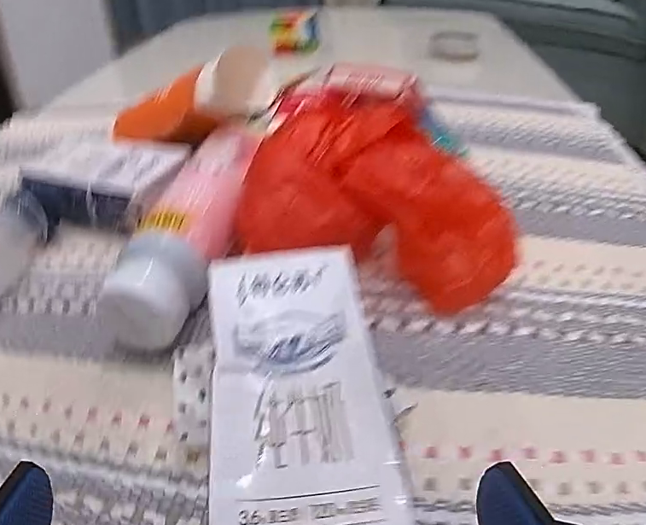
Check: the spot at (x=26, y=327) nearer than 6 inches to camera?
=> No.
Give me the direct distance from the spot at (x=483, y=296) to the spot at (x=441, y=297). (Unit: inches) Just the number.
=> 0.8
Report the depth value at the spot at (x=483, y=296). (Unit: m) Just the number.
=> 0.244
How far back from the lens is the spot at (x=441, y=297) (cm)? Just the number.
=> 24.3
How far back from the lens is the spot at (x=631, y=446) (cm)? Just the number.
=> 17.9
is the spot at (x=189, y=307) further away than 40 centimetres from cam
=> No.
